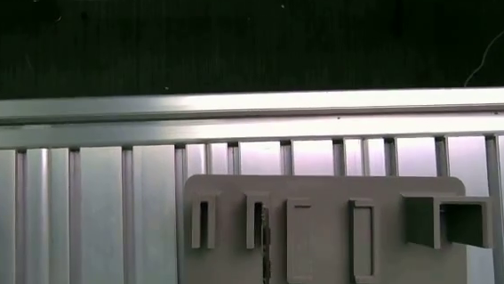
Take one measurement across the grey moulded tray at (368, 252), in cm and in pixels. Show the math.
True size ≈ 20.8 cm
Edges: (181, 278), (466, 281)
Size in the image = √((466 − 181)² + (281 − 278)²) = 285 px
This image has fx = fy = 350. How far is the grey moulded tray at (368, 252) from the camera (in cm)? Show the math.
Distance = focal length × true size / size in the image = 350 × 20.8 / 285 = 25.5 cm
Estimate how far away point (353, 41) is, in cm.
110.5
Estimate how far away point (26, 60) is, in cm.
109.5
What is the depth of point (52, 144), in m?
0.260
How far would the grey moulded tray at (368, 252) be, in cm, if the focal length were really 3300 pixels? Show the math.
Distance = focal length × true size / size in the image = 3300 × 20.8 / 285 = 240.8 cm
